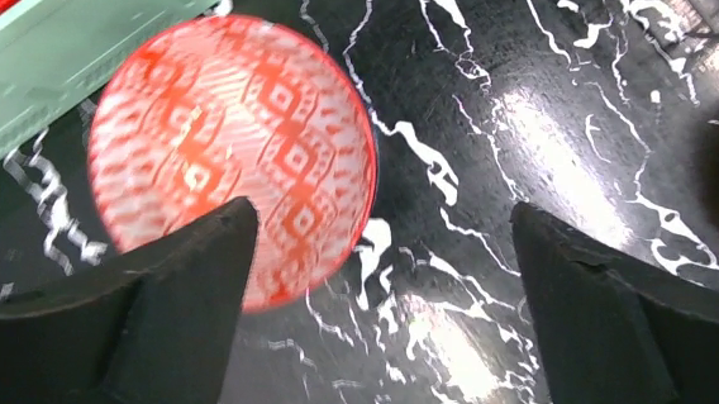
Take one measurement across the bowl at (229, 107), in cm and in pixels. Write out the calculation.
Real span ≈ 11.7 cm
Edge pixels: (104, 92), (367, 218)
Apparent span = √((367 - 104)² + (218 - 92)²) = 292 px
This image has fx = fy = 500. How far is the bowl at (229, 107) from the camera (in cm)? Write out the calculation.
Depth = focal length × real span / apparent span = 500 × 11.7 / 292 = 20.0 cm
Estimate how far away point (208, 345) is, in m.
0.109
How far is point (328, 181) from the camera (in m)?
0.231
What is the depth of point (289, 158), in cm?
23.6
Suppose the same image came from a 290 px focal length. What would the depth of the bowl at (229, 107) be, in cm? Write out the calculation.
Depth = focal length × real span / apparent span = 290 × 11.7 / 292 = 11.6 cm
